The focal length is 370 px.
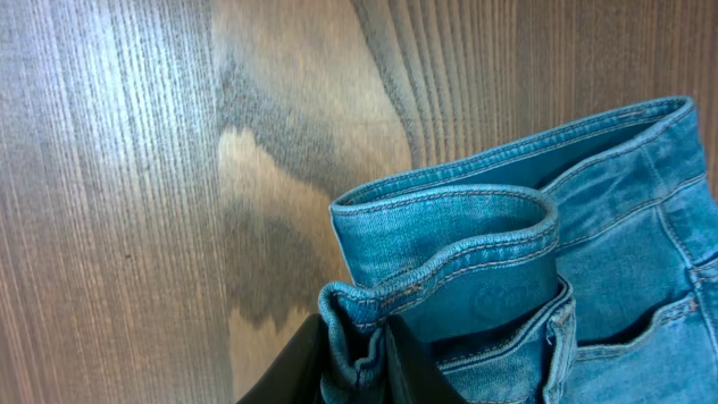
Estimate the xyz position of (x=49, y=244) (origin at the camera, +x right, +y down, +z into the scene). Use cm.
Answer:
(-16.3, 2.2, 19.2)

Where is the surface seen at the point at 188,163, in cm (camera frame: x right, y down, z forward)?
(-8.7, -1.9, 18.7)

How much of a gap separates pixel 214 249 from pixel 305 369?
0.479ft

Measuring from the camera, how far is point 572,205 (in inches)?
7.31

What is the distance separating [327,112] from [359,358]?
0.137m

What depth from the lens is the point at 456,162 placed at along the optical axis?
0.617 ft

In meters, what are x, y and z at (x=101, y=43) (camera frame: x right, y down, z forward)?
(-0.126, -0.078, 0.179)

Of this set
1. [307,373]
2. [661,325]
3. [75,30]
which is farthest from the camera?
[661,325]

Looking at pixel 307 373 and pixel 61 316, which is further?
pixel 61 316

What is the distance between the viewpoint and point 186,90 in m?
0.182

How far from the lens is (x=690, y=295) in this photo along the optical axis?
19.7 centimetres

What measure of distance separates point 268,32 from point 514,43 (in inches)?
4.77

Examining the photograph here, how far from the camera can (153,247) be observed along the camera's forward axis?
19.3 cm

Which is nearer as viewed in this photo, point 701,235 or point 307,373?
point 307,373

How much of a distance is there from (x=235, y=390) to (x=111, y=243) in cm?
10.5

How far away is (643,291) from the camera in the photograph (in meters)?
0.197

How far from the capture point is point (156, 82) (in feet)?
0.595

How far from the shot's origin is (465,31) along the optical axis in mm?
181

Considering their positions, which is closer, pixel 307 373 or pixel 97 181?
pixel 307 373

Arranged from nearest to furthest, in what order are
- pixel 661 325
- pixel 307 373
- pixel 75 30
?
pixel 307 373
pixel 75 30
pixel 661 325

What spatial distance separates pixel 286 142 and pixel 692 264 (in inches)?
8.78

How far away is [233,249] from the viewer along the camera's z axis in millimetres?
194

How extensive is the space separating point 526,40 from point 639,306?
155 mm
